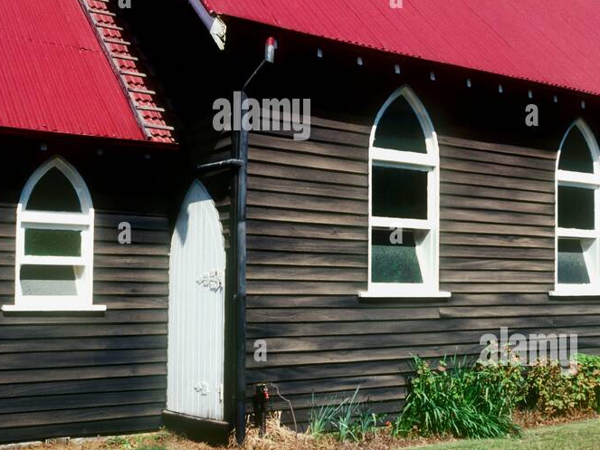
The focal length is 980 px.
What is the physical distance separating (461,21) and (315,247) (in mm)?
4793

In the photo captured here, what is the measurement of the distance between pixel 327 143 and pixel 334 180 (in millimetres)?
467

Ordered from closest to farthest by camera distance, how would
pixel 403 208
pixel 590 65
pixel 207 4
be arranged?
pixel 207 4 < pixel 403 208 < pixel 590 65

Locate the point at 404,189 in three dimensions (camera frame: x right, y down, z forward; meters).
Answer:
(1.40, -0.47, 13.19)

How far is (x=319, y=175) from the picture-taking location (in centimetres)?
1199

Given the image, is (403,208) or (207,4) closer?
(207,4)

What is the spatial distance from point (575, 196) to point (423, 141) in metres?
3.71

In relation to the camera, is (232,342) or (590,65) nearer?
(232,342)

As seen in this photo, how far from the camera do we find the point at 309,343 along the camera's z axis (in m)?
11.8

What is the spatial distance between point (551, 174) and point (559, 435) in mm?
4148

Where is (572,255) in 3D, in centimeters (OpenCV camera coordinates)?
(423, 47, 1556)

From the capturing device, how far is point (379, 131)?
506 inches

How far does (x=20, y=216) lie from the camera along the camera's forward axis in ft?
36.9

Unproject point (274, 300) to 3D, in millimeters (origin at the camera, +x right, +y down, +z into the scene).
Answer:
(-296, 865, 11480)

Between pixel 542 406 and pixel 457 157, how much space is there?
361 cm

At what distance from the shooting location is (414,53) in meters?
12.5

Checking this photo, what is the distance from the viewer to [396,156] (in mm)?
12879

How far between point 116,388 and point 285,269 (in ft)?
8.43

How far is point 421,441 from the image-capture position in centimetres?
1204

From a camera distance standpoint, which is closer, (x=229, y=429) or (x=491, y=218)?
(x=229, y=429)

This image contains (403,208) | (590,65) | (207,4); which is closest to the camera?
(207,4)

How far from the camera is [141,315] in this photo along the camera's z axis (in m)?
12.3

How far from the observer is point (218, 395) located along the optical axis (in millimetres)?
11427
